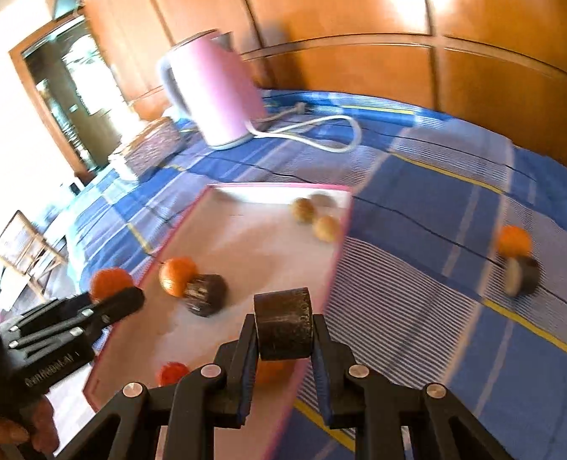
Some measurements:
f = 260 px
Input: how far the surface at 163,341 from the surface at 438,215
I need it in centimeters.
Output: 30.9
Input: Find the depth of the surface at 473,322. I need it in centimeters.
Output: 15.8
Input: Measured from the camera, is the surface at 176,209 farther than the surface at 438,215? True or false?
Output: True.
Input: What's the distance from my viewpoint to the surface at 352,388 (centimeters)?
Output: 6.7
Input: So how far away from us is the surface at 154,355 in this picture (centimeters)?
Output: 20.4
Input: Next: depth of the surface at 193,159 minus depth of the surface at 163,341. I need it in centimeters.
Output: 29.8
